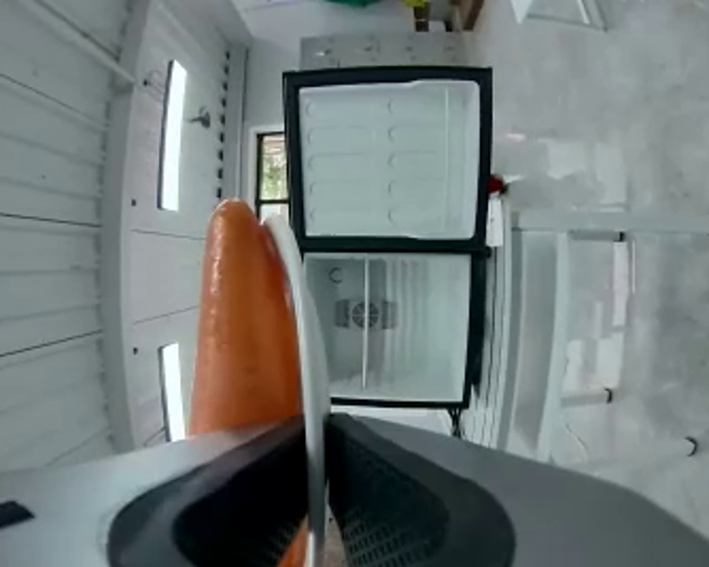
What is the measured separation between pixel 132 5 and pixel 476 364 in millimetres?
3153

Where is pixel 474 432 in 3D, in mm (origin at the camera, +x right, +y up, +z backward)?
(327, -402, -817)

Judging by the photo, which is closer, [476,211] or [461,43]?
[476,211]

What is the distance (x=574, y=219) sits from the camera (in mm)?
676

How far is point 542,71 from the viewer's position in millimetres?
1625

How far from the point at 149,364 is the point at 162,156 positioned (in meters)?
1.647

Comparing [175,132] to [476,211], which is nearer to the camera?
[476,211]

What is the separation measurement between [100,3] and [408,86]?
2485 millimetres

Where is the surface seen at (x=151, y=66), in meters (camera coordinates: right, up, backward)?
(-1.649, 1.789, -1.992)

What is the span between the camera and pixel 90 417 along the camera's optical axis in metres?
1.623

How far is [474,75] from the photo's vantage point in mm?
552

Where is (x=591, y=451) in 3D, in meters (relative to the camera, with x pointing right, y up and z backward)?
(1.072, -0.760, -1.211)

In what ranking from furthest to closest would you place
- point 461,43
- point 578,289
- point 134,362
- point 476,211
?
point 461,43 → point 134,362 → point 578,289 → point 476,211

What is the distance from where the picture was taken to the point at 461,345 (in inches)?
31.37

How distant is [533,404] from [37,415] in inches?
90.51

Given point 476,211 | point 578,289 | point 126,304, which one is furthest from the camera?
point 126,304

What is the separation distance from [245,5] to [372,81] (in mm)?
4654

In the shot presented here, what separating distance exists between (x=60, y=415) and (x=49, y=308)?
0.649m

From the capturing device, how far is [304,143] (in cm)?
65.4

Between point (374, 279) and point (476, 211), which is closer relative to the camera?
point (476, 211)

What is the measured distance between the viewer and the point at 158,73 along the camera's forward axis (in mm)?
2100

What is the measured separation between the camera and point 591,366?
130.7cm

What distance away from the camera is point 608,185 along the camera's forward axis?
124.2 centimetres
